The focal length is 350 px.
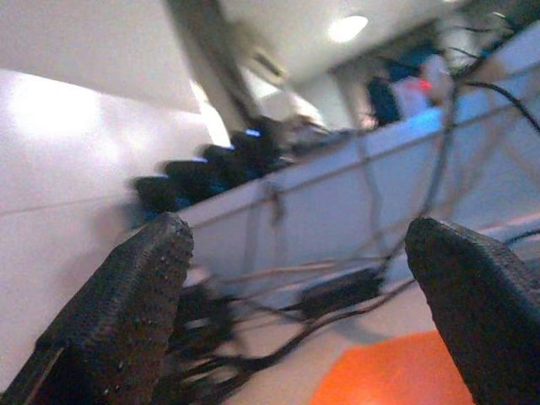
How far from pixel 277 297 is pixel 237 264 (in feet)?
0.31

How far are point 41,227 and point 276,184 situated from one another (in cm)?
42.3

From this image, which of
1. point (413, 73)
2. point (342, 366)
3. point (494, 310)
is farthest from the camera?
point (413, 73)

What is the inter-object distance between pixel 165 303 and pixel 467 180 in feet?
1.71

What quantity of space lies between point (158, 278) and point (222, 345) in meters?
0.50

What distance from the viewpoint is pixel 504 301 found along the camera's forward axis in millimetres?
61

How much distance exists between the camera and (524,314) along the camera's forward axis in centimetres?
5.8

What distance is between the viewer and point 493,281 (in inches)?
2.55

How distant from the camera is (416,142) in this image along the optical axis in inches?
19.90

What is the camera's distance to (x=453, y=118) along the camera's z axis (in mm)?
477

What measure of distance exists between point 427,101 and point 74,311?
592 millimetres

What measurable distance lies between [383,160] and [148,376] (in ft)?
1.65

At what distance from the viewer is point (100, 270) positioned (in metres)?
0.07

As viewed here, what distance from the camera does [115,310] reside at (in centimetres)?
6.1

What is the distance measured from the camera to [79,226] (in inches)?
26.46

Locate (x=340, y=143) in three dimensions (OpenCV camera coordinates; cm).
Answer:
(10.4, -8.9, 51.0)

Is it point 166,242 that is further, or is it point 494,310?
point 166,242

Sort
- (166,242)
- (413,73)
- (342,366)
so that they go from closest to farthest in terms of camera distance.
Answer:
1. (166,242)
2. (342,366)
3. (413,73)

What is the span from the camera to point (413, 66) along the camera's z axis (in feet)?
1.79

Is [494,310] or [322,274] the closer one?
[494,310]

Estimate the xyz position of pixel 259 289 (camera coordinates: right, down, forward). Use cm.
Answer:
(-2.2, 16.0, 62.6)

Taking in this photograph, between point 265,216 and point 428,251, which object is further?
point 265,216

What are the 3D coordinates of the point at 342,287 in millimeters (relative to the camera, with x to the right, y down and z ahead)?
(110, 131, 526)
